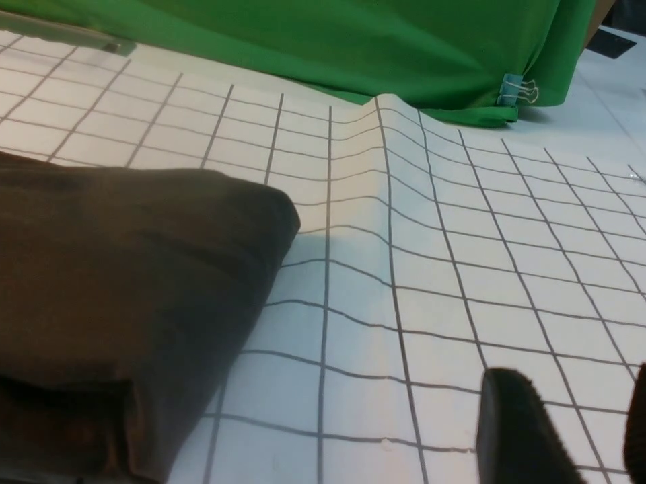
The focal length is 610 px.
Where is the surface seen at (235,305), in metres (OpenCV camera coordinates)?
(-0.041, 0.030, 0.290)

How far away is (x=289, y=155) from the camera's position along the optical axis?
19.00 inches

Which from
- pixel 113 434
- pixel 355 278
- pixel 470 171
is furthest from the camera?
pixel 470 171

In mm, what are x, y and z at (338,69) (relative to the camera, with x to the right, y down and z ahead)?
(15, -165, 587)

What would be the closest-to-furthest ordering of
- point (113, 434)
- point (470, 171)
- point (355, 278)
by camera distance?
1. point (113, 434)
2. point (355, 278)
3. point (470, 171)

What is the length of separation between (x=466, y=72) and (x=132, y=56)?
31.5 cm

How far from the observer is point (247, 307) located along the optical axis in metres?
0.299

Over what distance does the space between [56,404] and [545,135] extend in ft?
1.775

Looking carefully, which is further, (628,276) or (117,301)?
(628,276)

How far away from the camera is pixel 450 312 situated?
1.189 ft

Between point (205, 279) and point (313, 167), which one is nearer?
point (205, 279)

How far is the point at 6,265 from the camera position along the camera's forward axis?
257 millimetres

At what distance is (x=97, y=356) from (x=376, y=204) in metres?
0.241

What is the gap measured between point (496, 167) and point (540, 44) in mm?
141

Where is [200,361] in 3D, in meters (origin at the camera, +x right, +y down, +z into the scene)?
(-0.051, 0.050, 0.256)

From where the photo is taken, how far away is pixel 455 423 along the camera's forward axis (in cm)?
29.2

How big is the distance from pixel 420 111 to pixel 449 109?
0.096ft

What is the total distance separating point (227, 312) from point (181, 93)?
1.007ft

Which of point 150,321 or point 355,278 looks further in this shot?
point 355,278

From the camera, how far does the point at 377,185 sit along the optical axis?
1.449 feet

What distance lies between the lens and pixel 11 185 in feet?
1.038

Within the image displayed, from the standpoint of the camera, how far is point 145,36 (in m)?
0.585

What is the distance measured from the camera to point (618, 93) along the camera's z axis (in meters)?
0.769
